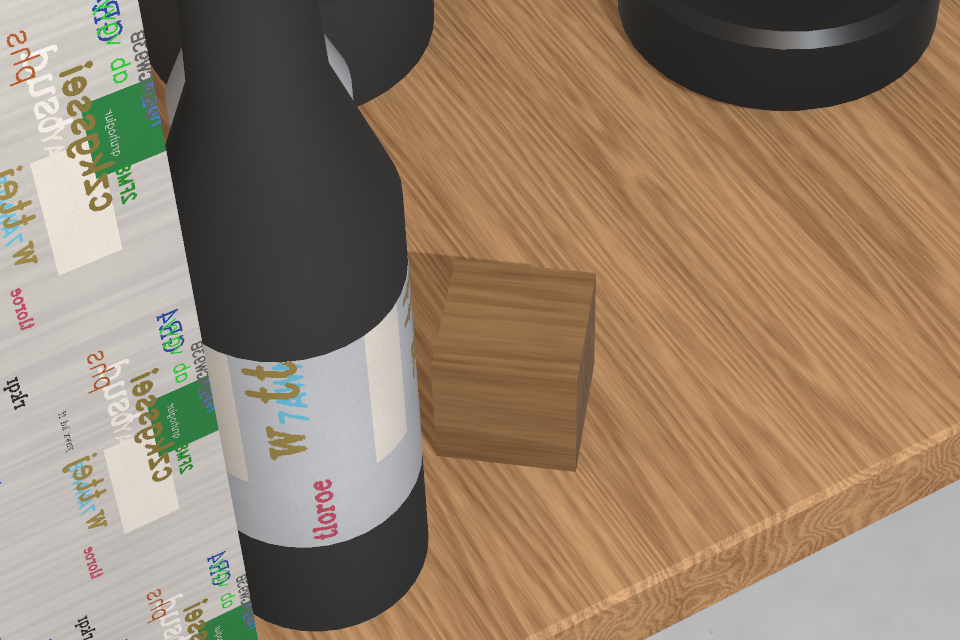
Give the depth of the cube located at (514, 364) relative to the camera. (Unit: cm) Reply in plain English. Approximately 60.6 centimeters.
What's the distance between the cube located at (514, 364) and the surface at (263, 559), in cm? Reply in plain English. Best guess: 8.9 centimeters.
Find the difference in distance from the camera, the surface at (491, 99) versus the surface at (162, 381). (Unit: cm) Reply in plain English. Just about 28.3 centimeters.
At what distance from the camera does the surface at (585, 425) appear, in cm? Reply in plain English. Maybe 64.3 centimeters.
